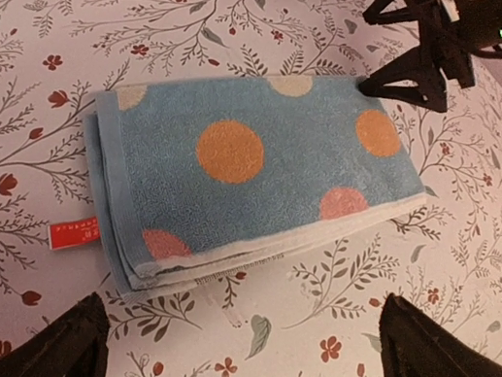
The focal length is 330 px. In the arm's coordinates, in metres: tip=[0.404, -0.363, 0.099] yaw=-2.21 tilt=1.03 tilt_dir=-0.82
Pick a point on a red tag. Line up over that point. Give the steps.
Red tag: pixel (69, 233)
Going straight down, the gripper lands at: (198, 326)
Offset right in the picture ~ -0.081 m
Offset up in the picture ~ 0.045 m
Picture right, in the arm's axes = (cos(yaw), sin(yaw)) = (cos(-2.21), sin(-2.21)) = (-0.597, -0.803)
Picture up, in the arm's axes = (-sin(yaw), cos(yaw)) = (0.803, -0.597)
Move = offset right * picture right + offset up * picture up = -0.081 * (-0.597, -0.803) + 0.045 * (0.803, -0.597) = (0.084, 0.038) m
Target = tip + move = (0.404, -0.363) + (0.084, 0.038) = (0.488, -0.325) m
Distance to move = sqrt(0.084**2 + 0.038**2) = 0.092 m
Lined up already (within 0.02 m)? 0.092 >= 0.02, so no
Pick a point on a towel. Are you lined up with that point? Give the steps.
Towel: pixel (220, 175)
Going straight down, the gripper lands at: (198, 326)
Offset right in the picture ~ 0.007 m
Offset up in the picture ~ 0.091 m
Picture right, in the arm's axes = (cos(yaw), sin(yaw)) = (cos(-2.21), sin(-2.21)) = (-0.597, -0.803)
Picture up, in the arm's axes = (-sin(yaw), cos(yaw)) = (0.803, -0.597)
Move = offset right * picture right + offset up * picture up = 0.007 * (-0.597, -0.803) + 0.091 * (0.803, -0.597) = (0.069, -0.060) m
Target = tip + move = (0.404, -0.363) + (0.069, -0.060) = (0.473, -0.423) m
Distance to move = sqrt(0.069**2 + (-0.060)**2) = 0.091 m
Lined up (within 0.02 m)? 0.091 >= 0.02, so no
